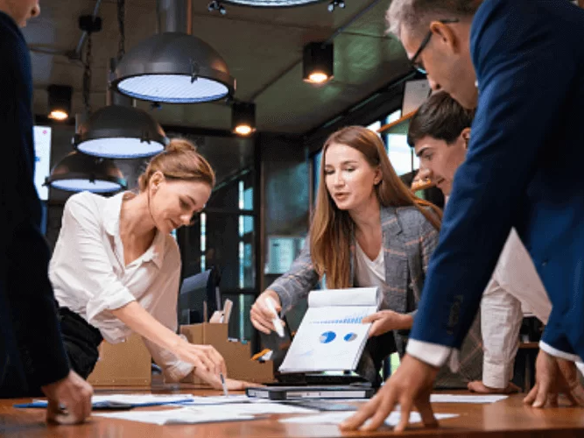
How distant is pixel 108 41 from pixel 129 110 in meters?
2.56

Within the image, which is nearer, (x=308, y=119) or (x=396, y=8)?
(x=396, y=8)

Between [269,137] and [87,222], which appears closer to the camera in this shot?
[87,222]

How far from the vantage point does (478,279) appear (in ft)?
3.45

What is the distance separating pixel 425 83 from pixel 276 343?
4122mm

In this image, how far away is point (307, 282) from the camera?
8.82 feet

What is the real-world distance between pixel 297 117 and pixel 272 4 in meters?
7.02

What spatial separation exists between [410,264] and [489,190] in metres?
1.44

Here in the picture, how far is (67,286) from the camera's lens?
253 centimetres

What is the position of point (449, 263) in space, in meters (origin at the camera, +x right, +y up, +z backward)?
(0.21, -0.06, -1.06)

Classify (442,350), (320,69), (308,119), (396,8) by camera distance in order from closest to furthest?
(442,350)
(396,8)
(320,69)
(308,119)

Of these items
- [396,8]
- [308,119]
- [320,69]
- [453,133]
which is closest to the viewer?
[396,8]

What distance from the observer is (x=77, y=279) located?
256 cm

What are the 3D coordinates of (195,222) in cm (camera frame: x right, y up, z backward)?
(-122, -4, -995)

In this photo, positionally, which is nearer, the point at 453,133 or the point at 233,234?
the point at 453,133

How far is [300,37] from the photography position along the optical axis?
7.01m

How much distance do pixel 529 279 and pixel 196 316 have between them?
256 cm

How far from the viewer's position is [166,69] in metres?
3.38

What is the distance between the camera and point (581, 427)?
114cm

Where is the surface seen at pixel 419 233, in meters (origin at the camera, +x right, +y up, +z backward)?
(0.41, -0.05, -2.51)

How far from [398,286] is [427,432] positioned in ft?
4.71

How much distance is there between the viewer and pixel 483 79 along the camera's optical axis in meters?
1.13

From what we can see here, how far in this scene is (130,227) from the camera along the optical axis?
286 cm
